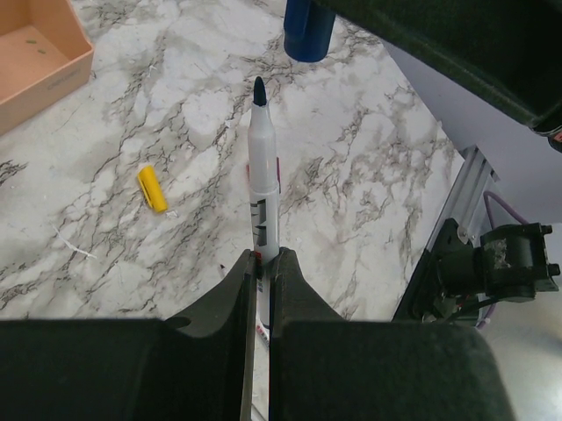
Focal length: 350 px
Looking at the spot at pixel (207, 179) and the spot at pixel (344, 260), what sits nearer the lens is the spot at pixel (207, 179).
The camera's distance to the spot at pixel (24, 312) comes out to 237 mm.
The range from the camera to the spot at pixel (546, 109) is 97 mm.
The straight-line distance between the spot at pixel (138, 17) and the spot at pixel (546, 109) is 376 mm.
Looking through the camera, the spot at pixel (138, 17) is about 346 mm away.
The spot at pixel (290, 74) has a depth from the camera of 446 mm.
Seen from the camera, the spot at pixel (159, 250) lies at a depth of 299 mm.
